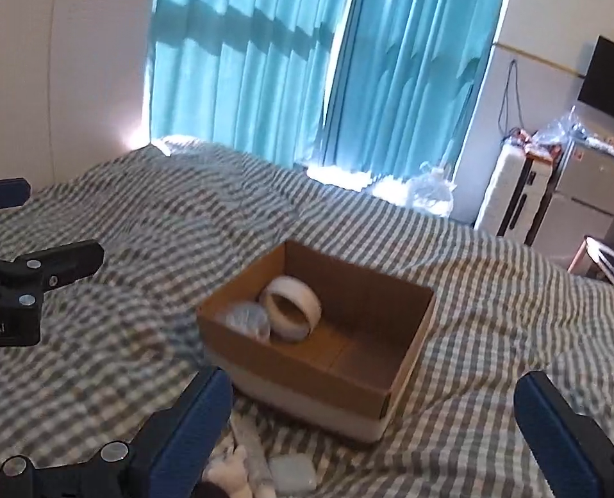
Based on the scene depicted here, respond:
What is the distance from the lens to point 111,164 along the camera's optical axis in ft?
2.925

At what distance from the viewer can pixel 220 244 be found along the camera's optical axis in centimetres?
64.9

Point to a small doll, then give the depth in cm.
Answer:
(227, 473), 30.6 cm

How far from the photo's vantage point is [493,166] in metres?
2.211

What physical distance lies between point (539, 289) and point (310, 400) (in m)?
0.526

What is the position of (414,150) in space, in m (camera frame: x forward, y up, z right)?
(2.495, 0.658, 0.699)

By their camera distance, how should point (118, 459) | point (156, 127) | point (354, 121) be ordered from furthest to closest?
point (354, 121) → point (156, 127) → point (118, 459)

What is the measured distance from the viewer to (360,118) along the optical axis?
2.524 meters

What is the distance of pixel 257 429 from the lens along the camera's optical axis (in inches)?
16.06

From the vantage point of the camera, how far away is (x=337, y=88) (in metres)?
2.421

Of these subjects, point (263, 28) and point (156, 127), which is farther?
point (263, 28)

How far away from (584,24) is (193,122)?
84.38 inches

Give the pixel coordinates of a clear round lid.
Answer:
[246, 317]

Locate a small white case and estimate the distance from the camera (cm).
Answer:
[291, 473], 35.6 cm

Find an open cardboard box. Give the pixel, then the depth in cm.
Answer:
(349, 345), 52.2 cm

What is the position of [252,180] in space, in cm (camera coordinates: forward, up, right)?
(90.3, 15.8, -12.8)

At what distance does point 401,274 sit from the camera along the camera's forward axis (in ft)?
2.120

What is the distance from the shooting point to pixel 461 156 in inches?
90.58

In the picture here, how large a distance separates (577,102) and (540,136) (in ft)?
1.115

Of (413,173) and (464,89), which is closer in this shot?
(464,89)

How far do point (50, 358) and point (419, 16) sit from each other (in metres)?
2.503

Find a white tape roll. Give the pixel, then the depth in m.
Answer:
(291,307), 0.526 m
